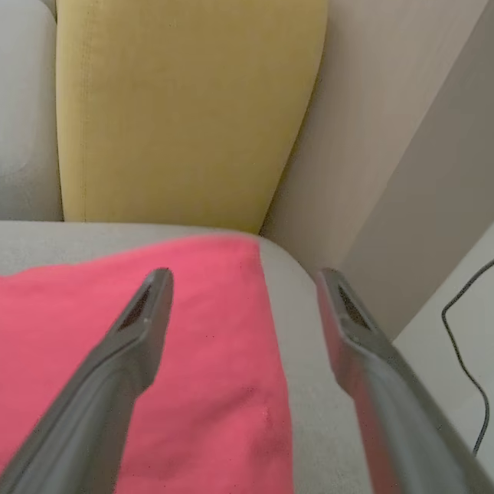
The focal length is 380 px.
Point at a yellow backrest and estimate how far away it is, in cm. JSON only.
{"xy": [190, 35], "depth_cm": 39.5}
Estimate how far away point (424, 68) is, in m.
0.354
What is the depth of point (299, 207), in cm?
55.0
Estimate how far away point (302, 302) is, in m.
0.434
